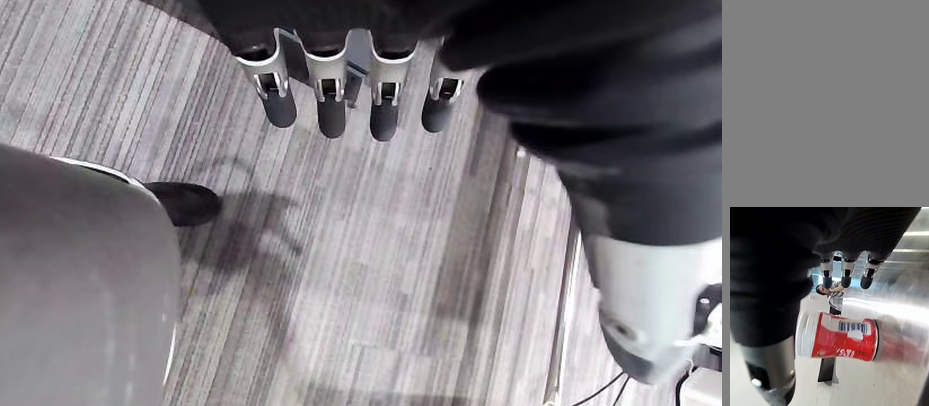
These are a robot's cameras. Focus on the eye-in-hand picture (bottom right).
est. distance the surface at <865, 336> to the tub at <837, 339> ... 3.1 centimeters
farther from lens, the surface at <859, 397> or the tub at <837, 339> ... the surface at <859, 397>
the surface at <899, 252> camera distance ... 13.5 centimeters
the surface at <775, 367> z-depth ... 6.1 centimeters
